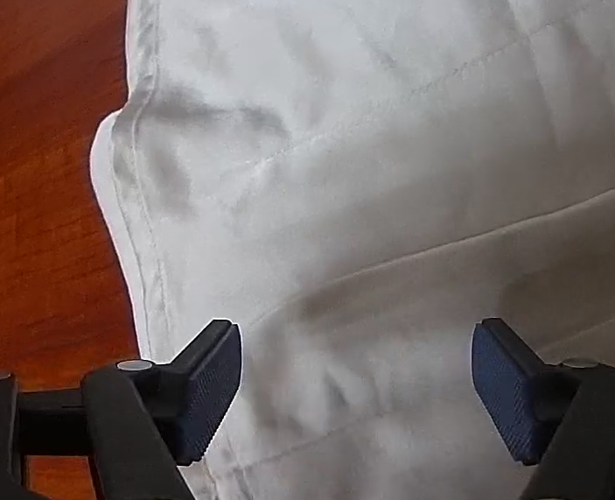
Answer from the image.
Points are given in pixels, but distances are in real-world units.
The point at <401, 110> lies at a distance from the point at <74, 31> of about 18.5cm.
With the point at <444, 394> set to zero depth, the point at <74, 31> sits at 11.9cm.
The range from the camera to the point at <552, 197> is 18.5cm.
The point at <420, 404> and the point at <552, 197> sit about 7.2cm from each other.
When the point at <401, 110> and the point at <606, 392> are compared by camera distance, the farther is the point at <401, 110>.
distance from the point at <444, 394> to the point at <606, 392> is roughly 9.4cm
Measured from the camera, the point at <512, 244> is 18.6cm away.
